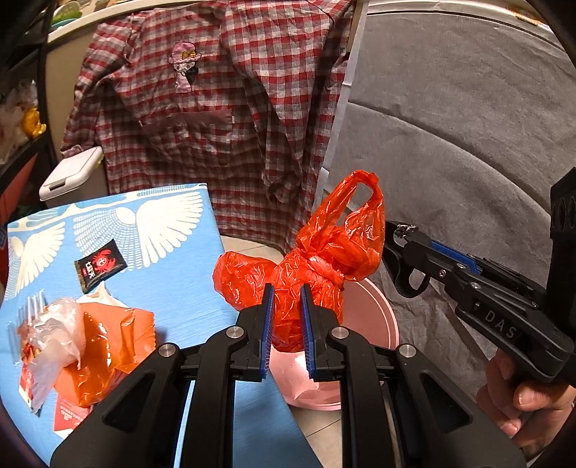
For this image, is the camera closer to the spot at <328, 211> or not, when compared with the black sauce sachet near <101, 268>? Yes or no?
Yes
Camera-to-grey sofa near <468, 144> range? Give it in centimetres. Answer in a sentence.
The grey sofa near <468, 144> is at a depth of 18.5 cm.
Please compute the straight-line distance between the knotted red plastic bag near <310, 266> and the blue winged-pattern worktop near <173, 274>. Give it in centimetres. Answer in a sentence.
From the knotted red plastic bag near <310, 266> to the blue winged-pattern worktop near <173, 274> it is 21.5 cm.
